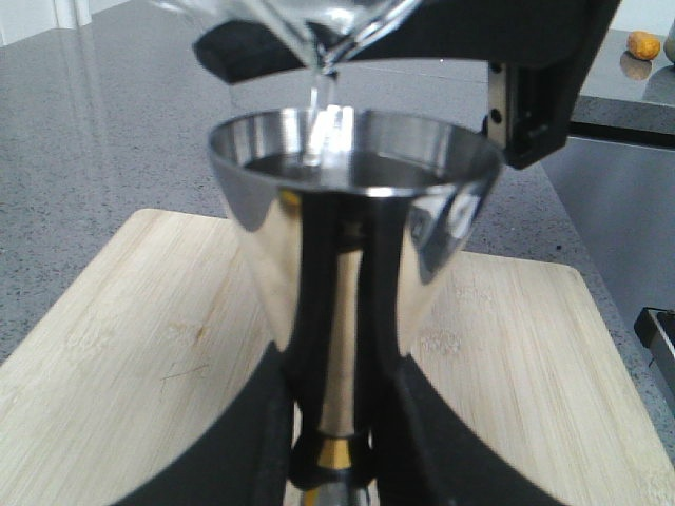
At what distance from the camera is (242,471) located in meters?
0.07

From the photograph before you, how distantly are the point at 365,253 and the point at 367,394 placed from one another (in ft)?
0.10

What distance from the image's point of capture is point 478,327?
270 millimetres

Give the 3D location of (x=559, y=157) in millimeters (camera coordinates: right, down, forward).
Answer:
(325, -109, 770)

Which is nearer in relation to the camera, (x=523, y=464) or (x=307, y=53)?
(x=307, y=53)

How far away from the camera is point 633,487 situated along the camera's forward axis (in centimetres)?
20.2

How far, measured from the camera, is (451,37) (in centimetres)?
10.3

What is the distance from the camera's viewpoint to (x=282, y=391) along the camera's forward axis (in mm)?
86

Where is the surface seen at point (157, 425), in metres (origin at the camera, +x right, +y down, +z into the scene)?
(-0.071, 0.076, 0.205)

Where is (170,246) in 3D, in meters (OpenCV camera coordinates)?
(-0.098, 0.008, 0.304)

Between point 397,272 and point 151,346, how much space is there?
195 millimetres

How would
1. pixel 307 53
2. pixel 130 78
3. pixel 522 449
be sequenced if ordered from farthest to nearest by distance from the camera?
pixel 130 78 > pixel 522 449 > pixel 307 53

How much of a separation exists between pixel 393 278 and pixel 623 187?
0.82 meters

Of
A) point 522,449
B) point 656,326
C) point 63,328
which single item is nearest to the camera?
point 522,449

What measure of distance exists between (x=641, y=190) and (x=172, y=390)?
2.546 ft

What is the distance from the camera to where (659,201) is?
787 mm

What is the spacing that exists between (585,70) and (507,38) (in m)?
0.04

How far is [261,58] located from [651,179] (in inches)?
32.54

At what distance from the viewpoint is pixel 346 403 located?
8.6cm

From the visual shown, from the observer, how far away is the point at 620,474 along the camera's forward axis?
0.676 ft

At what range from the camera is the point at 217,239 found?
313 mm

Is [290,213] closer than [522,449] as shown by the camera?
Yes

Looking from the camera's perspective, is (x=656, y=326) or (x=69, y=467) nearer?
(x=69, y=467)
